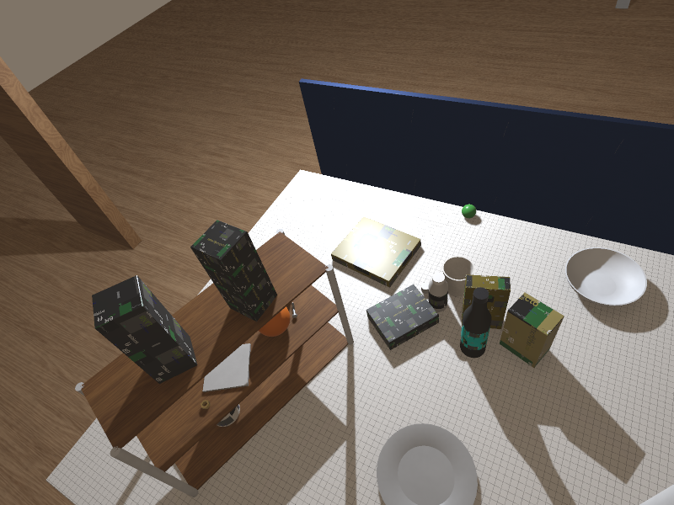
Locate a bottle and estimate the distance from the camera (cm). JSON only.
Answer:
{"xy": [438, 292], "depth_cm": 106.7}

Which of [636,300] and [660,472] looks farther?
[636,300]

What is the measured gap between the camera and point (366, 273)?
1.23 meters

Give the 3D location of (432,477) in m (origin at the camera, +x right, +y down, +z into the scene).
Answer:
(0.196, 0.461, 0.884)

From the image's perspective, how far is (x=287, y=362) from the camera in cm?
110.4

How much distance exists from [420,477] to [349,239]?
0.67 metres

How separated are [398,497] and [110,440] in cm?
55.0

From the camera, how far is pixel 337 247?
1.29m

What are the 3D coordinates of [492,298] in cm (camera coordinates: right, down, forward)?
(35.2, 10.4, 97.9)

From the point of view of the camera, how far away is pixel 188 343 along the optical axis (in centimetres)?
79.0

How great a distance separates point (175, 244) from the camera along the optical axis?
7.746 feet

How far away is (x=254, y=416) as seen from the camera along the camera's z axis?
3.373ft

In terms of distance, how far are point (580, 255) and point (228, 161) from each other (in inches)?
86.72

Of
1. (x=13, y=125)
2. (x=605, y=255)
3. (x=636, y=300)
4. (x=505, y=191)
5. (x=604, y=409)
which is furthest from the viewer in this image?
(x=13, y=125)

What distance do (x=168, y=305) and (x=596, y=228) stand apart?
1.81m

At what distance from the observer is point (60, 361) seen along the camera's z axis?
1.99 m

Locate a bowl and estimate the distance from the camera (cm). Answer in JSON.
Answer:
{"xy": [606, 277], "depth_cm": 111.2}

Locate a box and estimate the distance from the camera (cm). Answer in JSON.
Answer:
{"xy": [235, 268], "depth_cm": 71.9}

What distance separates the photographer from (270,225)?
144.7cm

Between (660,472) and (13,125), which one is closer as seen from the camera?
(660,472)
